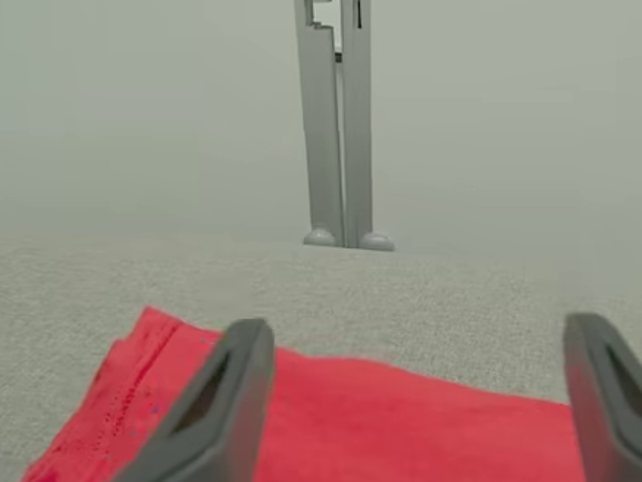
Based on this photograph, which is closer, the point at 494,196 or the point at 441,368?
the point at 441,368

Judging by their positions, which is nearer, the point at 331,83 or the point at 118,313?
the point at 118,313

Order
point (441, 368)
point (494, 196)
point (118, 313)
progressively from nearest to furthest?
point (441, 368) → point (118, 313) → point (494, 196)

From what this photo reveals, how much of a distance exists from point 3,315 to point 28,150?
55.1cm

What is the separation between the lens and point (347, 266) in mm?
472

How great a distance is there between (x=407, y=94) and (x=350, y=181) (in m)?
0.120

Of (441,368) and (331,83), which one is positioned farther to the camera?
(331,83)

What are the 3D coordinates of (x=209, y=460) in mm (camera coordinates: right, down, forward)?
(-12, 25, 81)

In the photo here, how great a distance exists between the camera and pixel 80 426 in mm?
275

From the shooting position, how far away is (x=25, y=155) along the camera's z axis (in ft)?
3.046

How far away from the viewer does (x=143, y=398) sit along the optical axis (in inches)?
10.94

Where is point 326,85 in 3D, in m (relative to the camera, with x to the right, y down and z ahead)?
(0.008, -0.165, 0.792)

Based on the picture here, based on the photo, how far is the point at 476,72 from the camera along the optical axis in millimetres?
741

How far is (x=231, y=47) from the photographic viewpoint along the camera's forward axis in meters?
0.802

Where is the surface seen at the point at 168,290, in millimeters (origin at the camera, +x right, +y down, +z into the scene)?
(-91, 31, 446)

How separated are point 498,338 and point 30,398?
0.761 ft

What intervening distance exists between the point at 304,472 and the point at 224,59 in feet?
2.079

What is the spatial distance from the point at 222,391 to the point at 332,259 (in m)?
0.396

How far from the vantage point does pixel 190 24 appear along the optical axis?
0.806 metres

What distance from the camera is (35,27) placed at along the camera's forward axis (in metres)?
0.855

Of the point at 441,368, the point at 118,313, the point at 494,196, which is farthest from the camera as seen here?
the point at 494,196

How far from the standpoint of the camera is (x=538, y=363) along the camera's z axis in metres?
0.351

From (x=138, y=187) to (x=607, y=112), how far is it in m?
0.546
